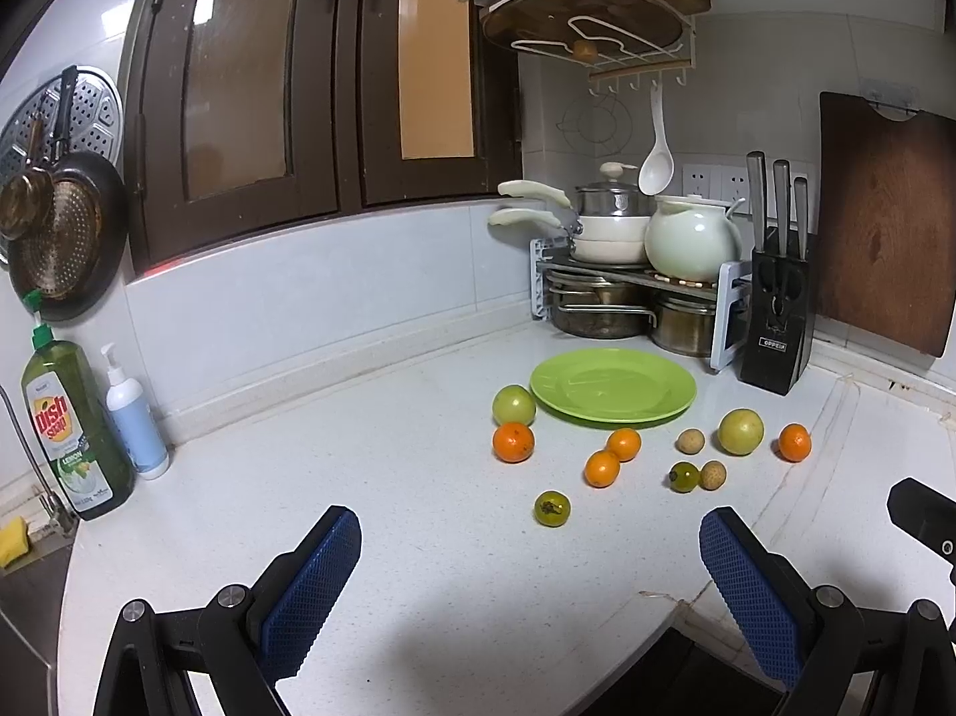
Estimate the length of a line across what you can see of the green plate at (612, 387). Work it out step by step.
Physical size ~ 21.6 cm
Opposite edges: (529, 383), (696, 394)
Size in the image = sqrt((696 - 529)**2 + (394 - 383)**2) = 167 px
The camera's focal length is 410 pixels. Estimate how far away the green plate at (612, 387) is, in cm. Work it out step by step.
Depth = focal length * physical size / size in the image = 410 * 21.6 / 167 = 53.0 cm
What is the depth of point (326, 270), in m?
0.545
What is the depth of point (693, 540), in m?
0.303
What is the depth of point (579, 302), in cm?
70.2
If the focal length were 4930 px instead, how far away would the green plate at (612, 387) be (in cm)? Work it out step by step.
Depth = focal length * physical size / size in the image = 4930 * 21.6 / 167 = 637.7 cm
